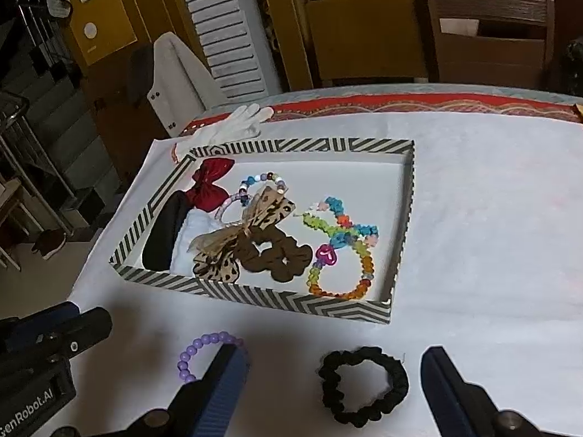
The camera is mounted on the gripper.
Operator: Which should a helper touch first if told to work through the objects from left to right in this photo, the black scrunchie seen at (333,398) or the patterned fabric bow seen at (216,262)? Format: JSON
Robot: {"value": "the patterned fabric bow"}
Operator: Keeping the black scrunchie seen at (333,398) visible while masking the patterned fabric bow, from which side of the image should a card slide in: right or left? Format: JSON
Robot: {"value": "left"}
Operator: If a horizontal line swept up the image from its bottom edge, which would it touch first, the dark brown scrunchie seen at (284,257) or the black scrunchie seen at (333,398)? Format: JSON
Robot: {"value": "the black scrunchie"}
